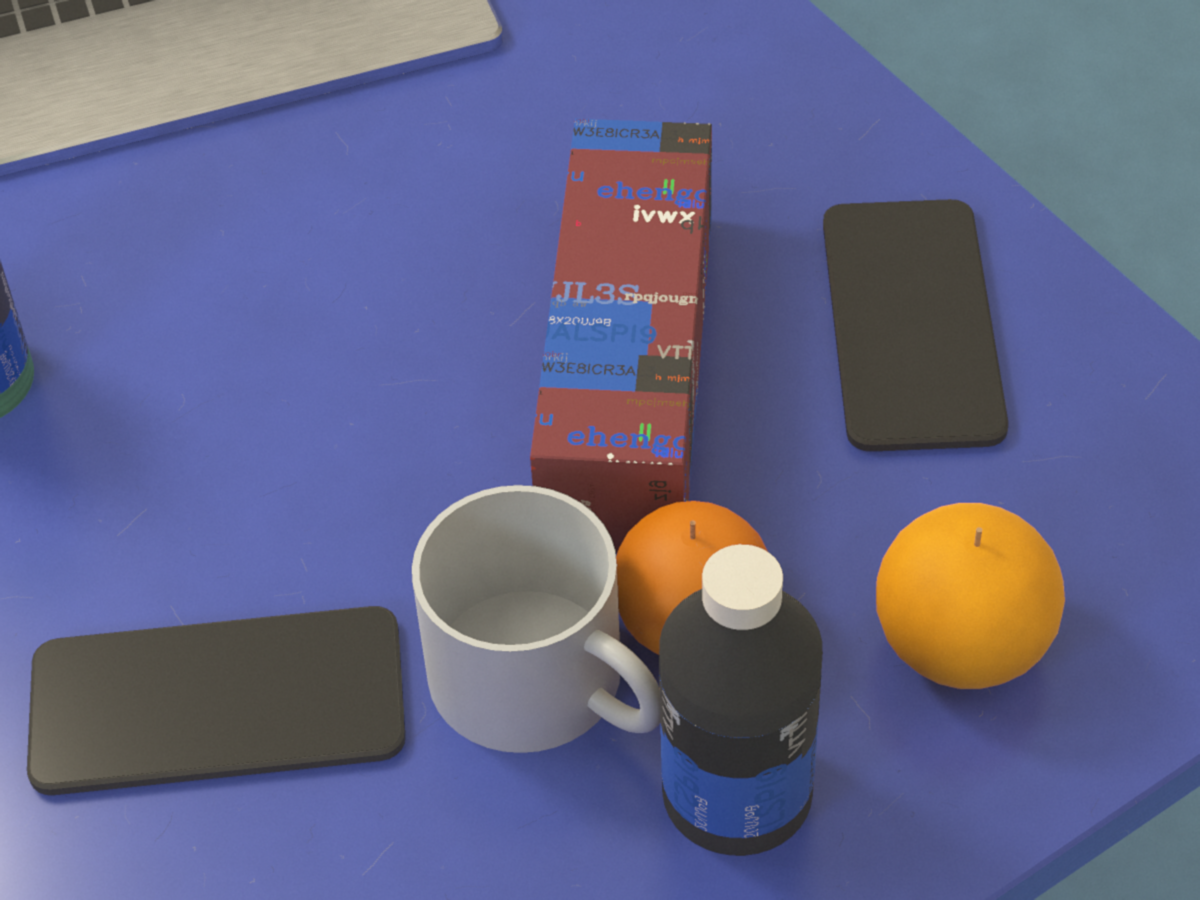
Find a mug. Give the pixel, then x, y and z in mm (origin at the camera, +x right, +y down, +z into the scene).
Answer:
(525,595), at (-33, 65, 1117)

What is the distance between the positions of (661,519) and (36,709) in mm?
283

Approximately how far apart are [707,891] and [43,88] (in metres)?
0.583

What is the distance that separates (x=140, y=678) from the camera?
3.576ft

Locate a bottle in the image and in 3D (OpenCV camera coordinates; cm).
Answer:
(739,707), at (5.3, 9.8, 95.1)

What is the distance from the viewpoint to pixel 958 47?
227.4cm

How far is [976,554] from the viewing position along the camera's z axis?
103.7 cm

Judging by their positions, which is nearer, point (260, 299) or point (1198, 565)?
point (1198, 565)

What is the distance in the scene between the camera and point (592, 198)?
1180 mm

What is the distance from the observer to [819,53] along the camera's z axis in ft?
4.389

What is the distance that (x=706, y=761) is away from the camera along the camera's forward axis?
3.227 ft

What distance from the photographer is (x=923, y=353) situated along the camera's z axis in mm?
1193

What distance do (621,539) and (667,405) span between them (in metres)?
0.068

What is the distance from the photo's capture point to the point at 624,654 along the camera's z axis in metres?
1.018

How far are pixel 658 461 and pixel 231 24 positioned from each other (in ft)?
1.380

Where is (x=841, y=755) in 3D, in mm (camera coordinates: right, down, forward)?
(103, 130, 1064)

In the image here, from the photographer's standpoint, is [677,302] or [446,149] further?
[446,149]

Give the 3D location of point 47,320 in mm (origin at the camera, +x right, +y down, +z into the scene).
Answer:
(-273, -64, 1234)

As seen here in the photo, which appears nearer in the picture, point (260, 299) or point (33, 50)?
point (260, 299)
